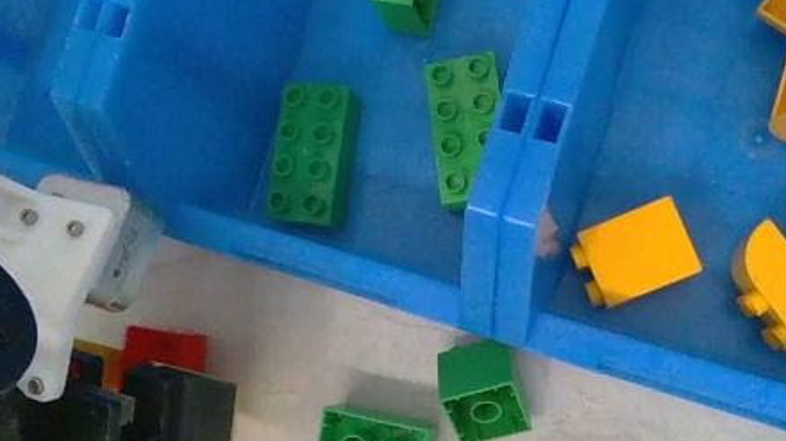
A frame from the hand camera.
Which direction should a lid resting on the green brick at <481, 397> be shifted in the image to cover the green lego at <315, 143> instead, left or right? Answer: Left.
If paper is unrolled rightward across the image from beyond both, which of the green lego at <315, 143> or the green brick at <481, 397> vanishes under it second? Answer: The green brick.
